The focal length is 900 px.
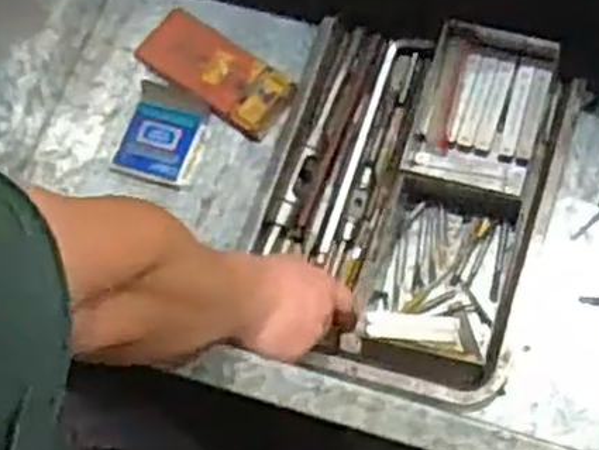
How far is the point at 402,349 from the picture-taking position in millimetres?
768

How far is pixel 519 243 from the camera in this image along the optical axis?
754mm

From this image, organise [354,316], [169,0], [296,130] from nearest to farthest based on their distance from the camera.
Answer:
[354,316] → [296,130] → [169,0]

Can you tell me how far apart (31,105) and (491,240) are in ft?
1.42

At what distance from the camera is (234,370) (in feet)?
2.06

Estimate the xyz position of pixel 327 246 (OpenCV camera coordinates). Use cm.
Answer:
(2.8, 1.9, 80.7)

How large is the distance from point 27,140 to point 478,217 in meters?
0.42

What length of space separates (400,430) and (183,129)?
0.39 m

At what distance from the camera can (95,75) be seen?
3.006 ft

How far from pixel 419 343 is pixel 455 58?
0.849 ft

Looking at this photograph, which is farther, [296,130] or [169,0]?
[169,0]

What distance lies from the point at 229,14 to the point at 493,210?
335 millimetres

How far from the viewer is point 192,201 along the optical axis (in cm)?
85.5

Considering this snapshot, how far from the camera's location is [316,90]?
2.781 ft

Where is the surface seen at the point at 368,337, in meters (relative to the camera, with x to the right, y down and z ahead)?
(0.061, 0.095, 0.763)

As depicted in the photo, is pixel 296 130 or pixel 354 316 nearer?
pixel 354 316

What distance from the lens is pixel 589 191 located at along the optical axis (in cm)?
77.2

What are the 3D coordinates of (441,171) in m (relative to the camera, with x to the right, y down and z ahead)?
(0.129, -0.048, 0.798)

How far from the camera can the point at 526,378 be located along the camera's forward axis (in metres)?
0.74

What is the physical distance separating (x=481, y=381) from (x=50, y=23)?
503 mm

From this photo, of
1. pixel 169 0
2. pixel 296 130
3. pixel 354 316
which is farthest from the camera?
pixel 169 0

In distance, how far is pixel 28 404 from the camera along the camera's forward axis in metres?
0.33
